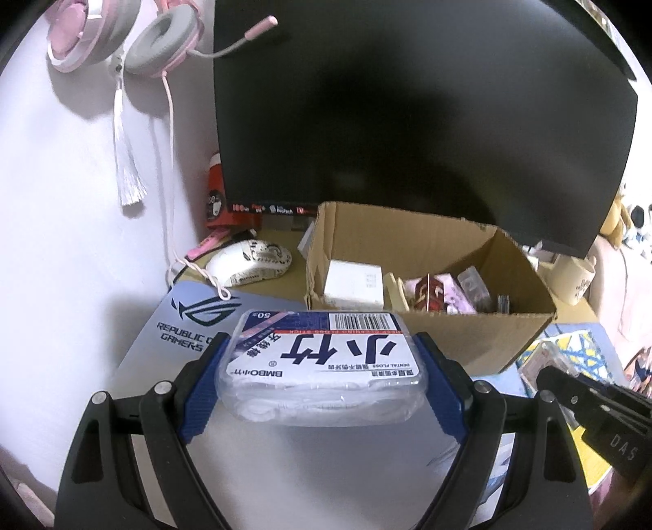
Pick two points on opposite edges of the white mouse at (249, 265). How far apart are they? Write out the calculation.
Real size ≈ 5.5 cm
Endpoints: (243, 241), (253, 282)
Size in the image = √((253 − 243)² + (282 − 241)²) = 42 px
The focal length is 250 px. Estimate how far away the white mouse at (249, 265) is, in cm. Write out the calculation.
Distance from the camera = focal length × real size / size in the image = 250 × 5.5 / 42 = 32.7 cm
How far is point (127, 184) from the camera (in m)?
0.200
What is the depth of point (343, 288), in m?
0.196
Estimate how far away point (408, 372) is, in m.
0.087
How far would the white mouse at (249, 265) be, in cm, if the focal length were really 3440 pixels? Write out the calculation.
Distance from the camera = focal length × real size / size in the image = 3440 × 5.5 / 42 = 450.5 cm
